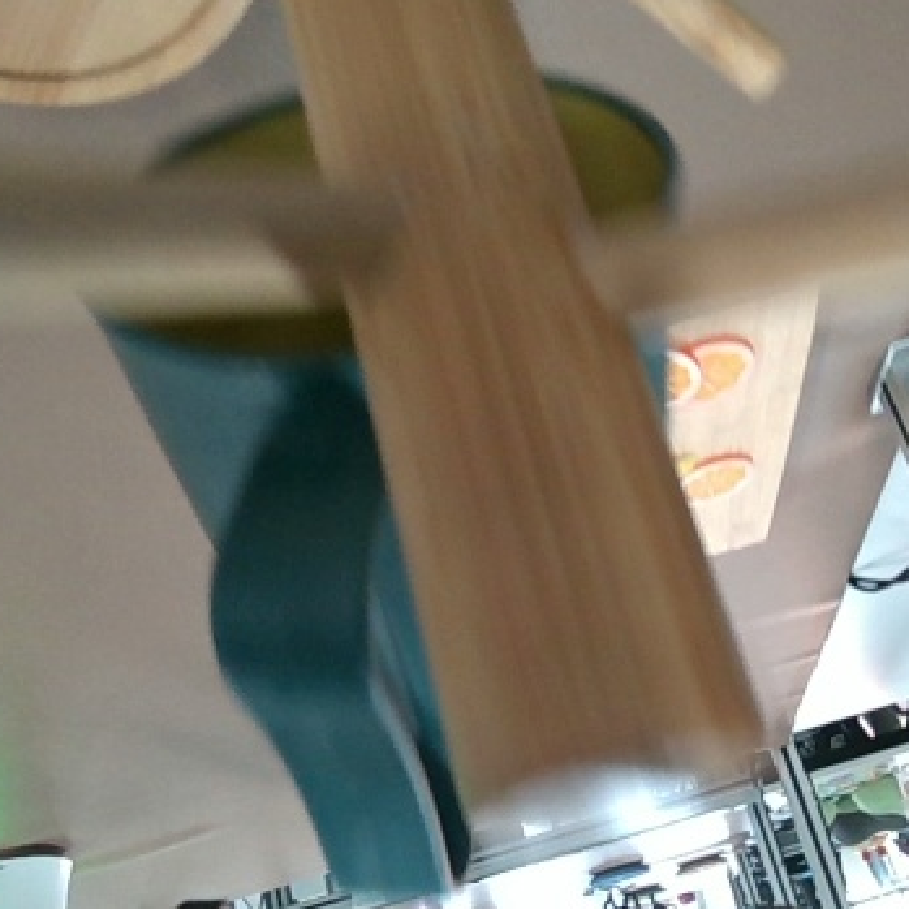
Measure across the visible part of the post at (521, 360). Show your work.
Physical span ≈ 2.3 cm
Edge pixels: (367, 395), (629, 336)
Span in the image = sqrt((629 - 367)^2 + (395 - 336)^2) = 269 px
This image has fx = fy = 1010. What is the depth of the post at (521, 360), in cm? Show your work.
Depth = focal length * physical span / span in the image = 1010 * 2.3 / 269 = 8.6 cm
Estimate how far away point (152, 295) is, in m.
0.076
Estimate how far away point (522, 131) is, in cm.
9.0
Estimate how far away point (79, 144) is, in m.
0.341
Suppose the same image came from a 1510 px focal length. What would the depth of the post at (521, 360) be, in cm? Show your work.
Depth = focal length * physical span / span in the image = 1510 * 2.3 / 269 = 12.9 cm
